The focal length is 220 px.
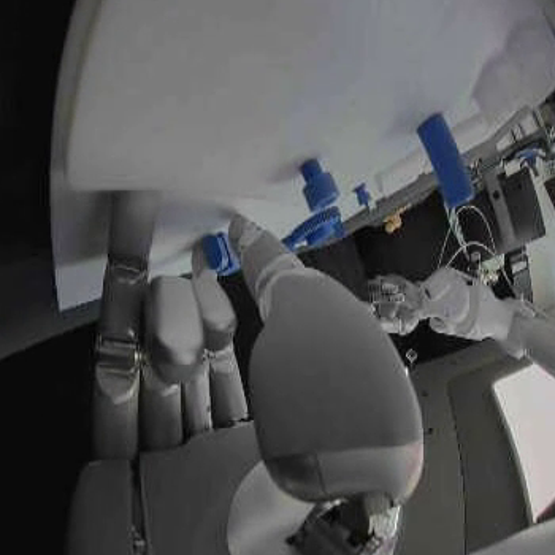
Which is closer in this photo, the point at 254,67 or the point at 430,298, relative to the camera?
the point at 254,67

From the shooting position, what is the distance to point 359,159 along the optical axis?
0.105 meters

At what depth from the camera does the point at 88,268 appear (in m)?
0.077

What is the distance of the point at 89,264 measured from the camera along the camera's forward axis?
75 mm

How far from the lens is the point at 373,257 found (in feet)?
8.672

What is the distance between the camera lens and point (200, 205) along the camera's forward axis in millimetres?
91

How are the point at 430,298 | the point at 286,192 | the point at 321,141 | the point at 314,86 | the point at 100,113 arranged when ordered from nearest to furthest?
the point at 100,113 → the point at 314,86 → the point at 321,141 → the point at 286,192 → the point at 430,298

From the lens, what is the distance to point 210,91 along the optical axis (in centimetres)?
3.1

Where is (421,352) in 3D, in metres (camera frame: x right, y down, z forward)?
(2.216, 0.859, 2.828)

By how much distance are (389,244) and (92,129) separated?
9.623ft

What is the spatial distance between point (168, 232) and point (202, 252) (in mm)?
32

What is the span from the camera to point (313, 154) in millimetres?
74

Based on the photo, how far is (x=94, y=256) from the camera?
7.3 cm

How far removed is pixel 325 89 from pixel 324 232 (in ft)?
0.647

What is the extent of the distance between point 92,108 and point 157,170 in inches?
0.80

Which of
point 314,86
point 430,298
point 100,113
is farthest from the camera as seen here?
point 430,298

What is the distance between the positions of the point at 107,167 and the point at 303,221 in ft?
0.676

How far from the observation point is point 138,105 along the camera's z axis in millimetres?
25

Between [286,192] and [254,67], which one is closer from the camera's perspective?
[254,67]

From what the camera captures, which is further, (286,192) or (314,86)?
(286,192)

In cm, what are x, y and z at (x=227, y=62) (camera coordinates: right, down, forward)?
(-0.7, -2.7, 2.7)

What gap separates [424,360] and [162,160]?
146.47 inches

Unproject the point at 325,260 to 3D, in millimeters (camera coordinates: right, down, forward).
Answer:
(382, -107, 1687)
